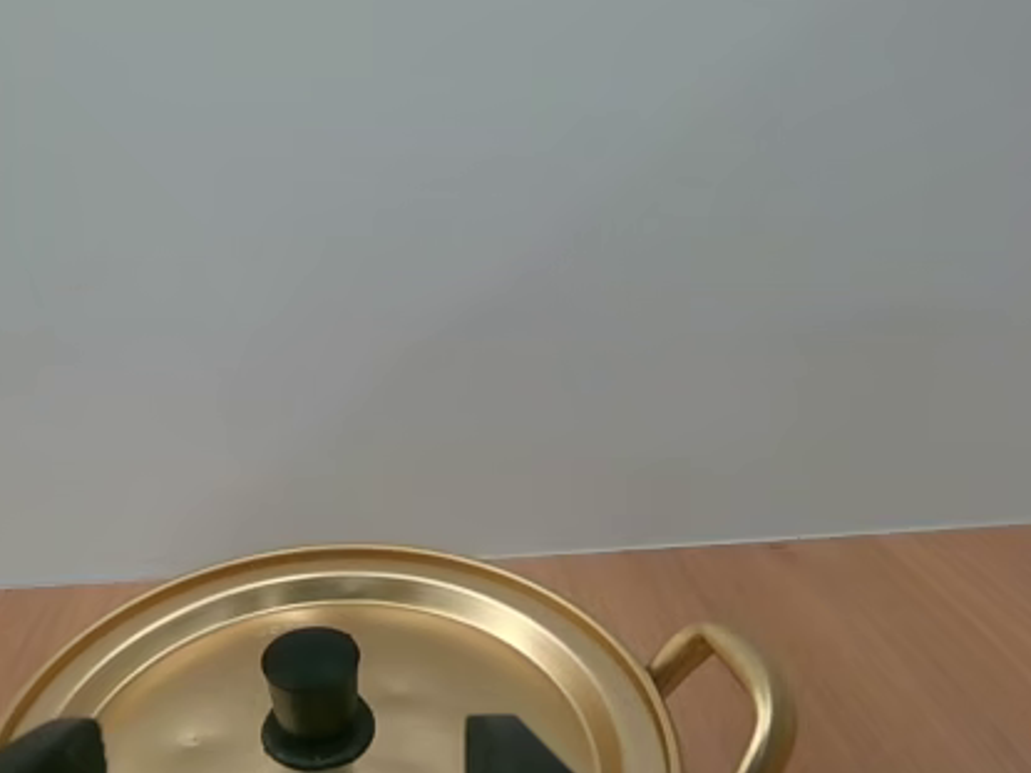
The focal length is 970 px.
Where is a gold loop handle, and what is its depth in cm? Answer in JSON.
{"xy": [706, 640], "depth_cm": 23.5}
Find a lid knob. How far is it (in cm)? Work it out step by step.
Pixel: (319, 719)
Endpoints: (317, 627), (317, 769)
Apparent span = 769 − 627 = 142 px
Actual span ≈ 3.2 cm
Distance = focal length × actual span / apparent span = 970 × 3.2 / 142 = 21.9 cm
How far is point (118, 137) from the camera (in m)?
0.35
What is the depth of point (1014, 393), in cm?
41.8
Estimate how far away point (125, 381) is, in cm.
39.8
